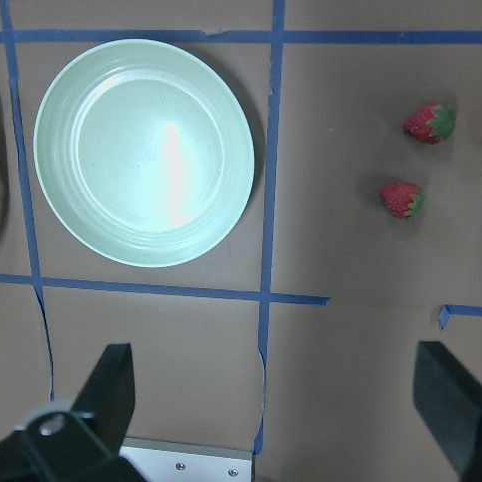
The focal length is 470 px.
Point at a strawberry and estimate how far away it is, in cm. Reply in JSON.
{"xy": [430, 125], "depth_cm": 36.3}
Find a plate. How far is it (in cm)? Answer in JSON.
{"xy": [145, 146], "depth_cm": 42.0}
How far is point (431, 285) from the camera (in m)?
0.435
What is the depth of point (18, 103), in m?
0.429
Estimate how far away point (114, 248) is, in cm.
44.4
